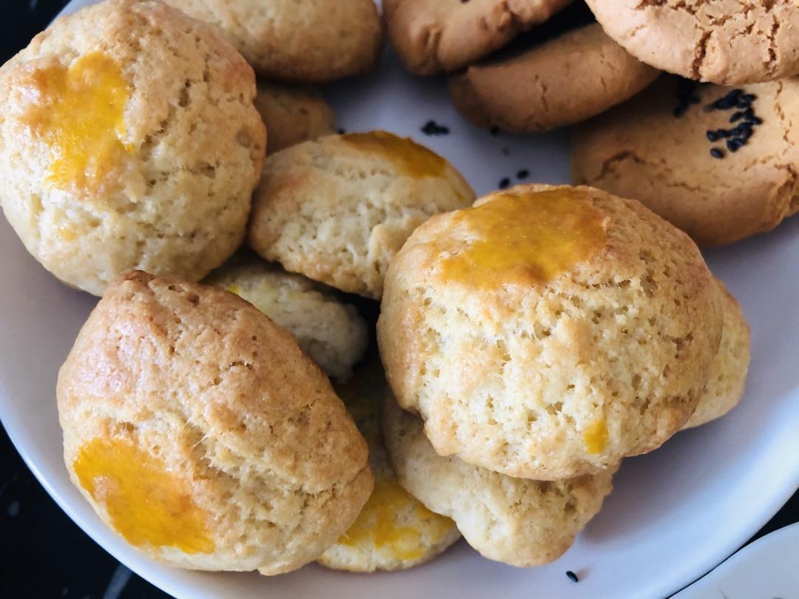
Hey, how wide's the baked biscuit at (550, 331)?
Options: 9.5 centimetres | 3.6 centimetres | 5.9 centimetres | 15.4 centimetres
5.9 centimetres
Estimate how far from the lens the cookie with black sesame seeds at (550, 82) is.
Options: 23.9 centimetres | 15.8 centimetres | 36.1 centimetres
23.9 centimetres
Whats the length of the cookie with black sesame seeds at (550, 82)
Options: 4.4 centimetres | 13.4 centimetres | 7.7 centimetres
4.4 centimetres
